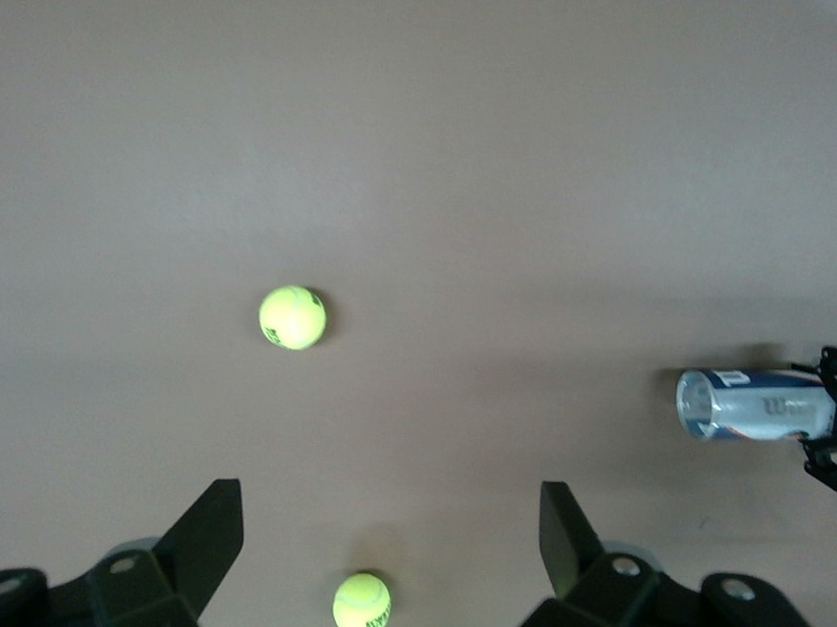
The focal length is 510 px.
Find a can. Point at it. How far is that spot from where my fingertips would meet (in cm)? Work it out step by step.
Where the fingertips would meet: at (390, 510), depth ≈ 16.4 cm
Can: at (722, 404), depth ≈ 49.4 cm
Ahead = object depth − fingertip depth = 49.4 − 16.4 = 33.0 cm
Right of the fingertips ≈ 30.5 cm
Down from the fingertips ≈ 2.1 cm
Distance = √(ahead² + right² + down²) = √(33.0² + 30.5² + 2.1²) = 45.0 cm
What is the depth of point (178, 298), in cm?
58.3
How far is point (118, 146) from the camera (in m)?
0.558
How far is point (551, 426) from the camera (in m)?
0.596
